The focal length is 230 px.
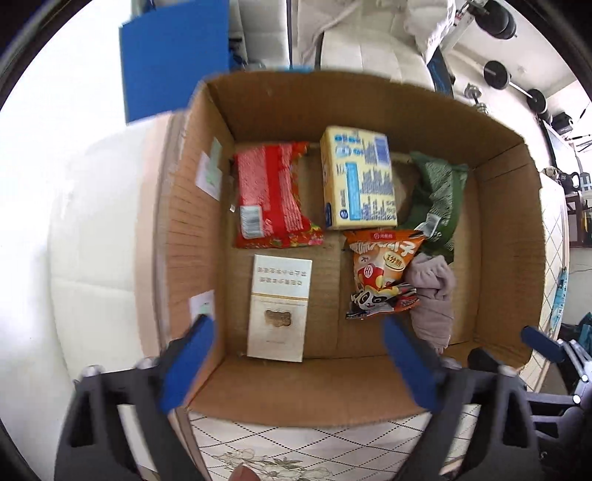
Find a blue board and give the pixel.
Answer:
(174, 56)

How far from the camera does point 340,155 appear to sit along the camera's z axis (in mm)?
182

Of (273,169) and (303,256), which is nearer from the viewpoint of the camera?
(273,169)

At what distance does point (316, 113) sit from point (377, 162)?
72 mm

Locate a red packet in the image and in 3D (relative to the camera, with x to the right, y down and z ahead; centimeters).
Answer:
(270, 200), at (-2.4, -4.5, 19.6)

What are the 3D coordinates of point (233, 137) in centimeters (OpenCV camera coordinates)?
(-6.9, -12.3, 21.4)

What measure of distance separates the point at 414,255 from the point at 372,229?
5.0cm

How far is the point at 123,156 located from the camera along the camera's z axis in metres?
0.233

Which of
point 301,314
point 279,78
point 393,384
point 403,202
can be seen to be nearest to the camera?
point 279,78

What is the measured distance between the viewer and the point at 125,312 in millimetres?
233

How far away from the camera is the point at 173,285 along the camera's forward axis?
0.430 feet

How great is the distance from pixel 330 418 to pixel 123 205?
331mm

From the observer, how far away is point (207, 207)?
0.177 m

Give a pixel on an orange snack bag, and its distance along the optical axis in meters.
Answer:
(381, 270), 0.182 meters

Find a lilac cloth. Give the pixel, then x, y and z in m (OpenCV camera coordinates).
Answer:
(433,296), at (0.132, 0.044, 0.189)

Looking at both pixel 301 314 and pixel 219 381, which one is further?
pixel 301 314

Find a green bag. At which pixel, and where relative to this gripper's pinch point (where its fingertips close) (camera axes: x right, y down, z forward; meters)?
(440, 196), offset (0.141, -0.089, 0.056)

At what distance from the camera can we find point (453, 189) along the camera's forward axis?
178mm

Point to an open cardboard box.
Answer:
[503, 229]

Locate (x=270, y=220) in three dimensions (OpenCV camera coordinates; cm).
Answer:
(-2.4, -2.7, 19.6)

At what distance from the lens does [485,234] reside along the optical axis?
0.731ft

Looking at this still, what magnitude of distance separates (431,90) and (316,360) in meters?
0.278

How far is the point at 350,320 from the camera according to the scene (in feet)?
0.745
